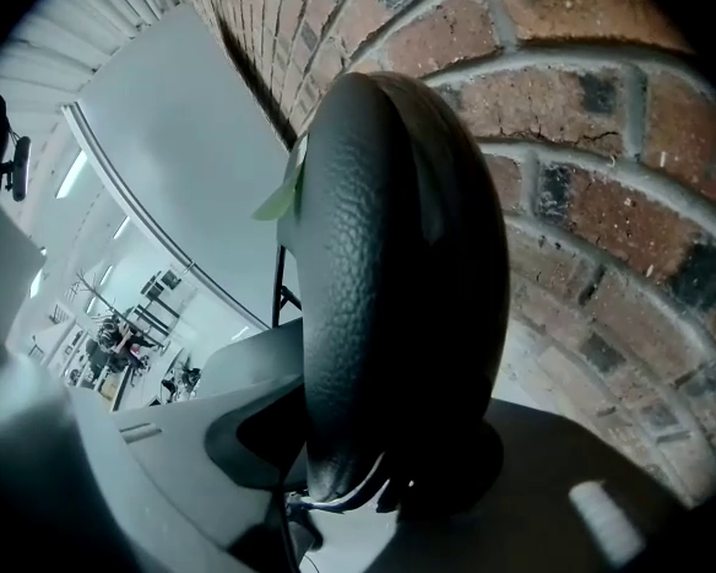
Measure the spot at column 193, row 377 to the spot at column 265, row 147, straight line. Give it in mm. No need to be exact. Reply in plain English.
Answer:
Measured in 3D, the distance from the spot at column 193, row 377 to the spot at column 265, row 147 is 1606 mm.
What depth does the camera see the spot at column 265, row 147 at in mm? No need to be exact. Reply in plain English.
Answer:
From the look of it, the spot at column 265, row 147 is 454 mm from the camera.
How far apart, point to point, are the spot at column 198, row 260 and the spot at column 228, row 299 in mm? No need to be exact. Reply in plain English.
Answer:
Measured in 3D, the distance from the spot at column 198, row 260 to the spot at column 228, row 299 is 195 mm.
